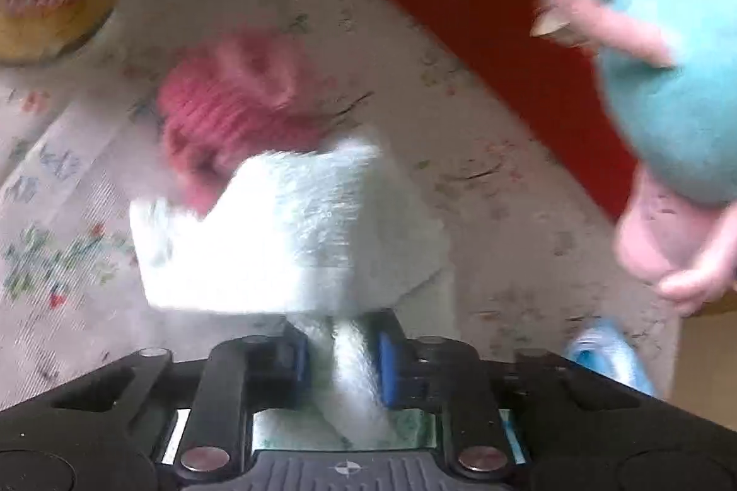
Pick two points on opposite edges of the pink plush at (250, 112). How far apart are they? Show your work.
True span ≈ 5.2 cm
Edge pixels: (163, 142), (310, 93)
Span in pixels = √((310 − 163)² + (142 − 93)²) = 155 px
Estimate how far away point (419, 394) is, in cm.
9.4
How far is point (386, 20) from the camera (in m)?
0.24
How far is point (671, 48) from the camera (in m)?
0.09
